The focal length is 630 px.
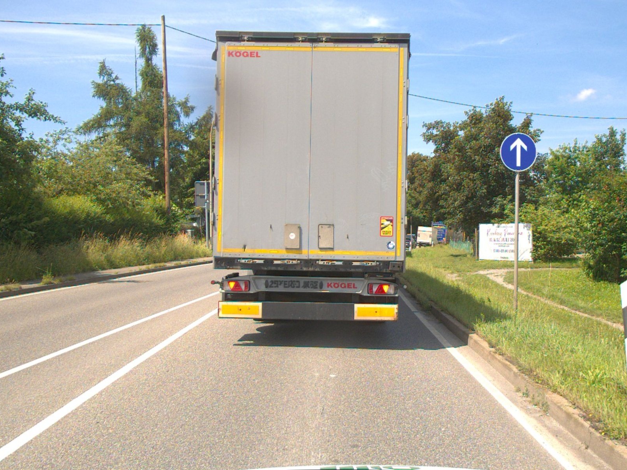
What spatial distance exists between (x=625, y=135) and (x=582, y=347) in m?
43.0

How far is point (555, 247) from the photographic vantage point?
95.8ft

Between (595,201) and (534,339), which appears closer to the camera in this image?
(534,339)

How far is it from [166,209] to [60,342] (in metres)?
25.4

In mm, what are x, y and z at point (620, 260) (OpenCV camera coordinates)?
(9702, 761, 19630)

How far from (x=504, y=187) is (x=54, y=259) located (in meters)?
24.5

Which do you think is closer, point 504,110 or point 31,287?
point 31,287

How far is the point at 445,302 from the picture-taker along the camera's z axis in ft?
38.8

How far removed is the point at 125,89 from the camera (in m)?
40.5

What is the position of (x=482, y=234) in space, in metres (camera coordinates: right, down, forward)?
(8.75, -0.02, 32.45)

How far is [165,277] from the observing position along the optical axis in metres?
20.6

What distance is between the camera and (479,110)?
124ft

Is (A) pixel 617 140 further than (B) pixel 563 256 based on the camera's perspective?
Yes

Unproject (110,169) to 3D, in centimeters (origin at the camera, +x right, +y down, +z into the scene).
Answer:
(-897, -276, 2832)

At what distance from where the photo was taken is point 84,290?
16.1 m

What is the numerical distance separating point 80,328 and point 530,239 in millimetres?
24283

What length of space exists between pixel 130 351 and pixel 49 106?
36.5ft

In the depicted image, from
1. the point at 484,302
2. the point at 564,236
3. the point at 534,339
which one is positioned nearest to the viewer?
the point at 534,339

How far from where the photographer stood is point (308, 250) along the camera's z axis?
8.24m

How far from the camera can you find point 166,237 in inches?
1196

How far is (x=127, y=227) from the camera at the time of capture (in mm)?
27359

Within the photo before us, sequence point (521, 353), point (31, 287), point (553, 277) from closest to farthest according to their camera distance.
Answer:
point (521, 353), point (31, 287), point (553, 277)

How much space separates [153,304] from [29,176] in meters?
8.95
